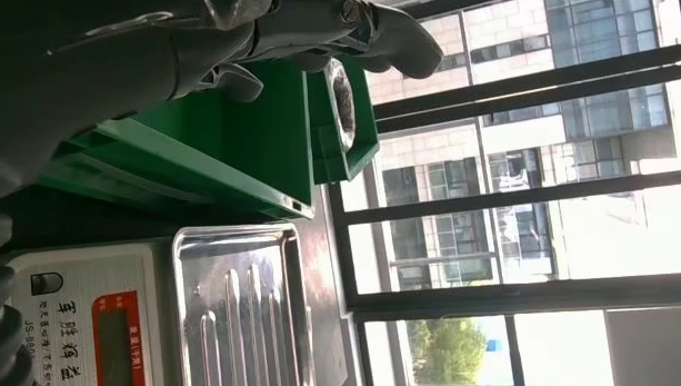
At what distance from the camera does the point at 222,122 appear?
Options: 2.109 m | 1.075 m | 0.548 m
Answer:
0.548 m
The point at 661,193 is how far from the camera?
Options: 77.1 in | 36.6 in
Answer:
77.1 in
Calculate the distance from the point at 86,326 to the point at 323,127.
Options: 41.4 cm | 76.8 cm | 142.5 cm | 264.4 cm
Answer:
41.4 cm
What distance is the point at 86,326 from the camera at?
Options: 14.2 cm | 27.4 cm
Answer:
27.4 cm
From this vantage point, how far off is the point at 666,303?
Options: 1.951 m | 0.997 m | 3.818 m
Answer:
1.951 m
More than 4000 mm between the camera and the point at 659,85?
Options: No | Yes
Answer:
No
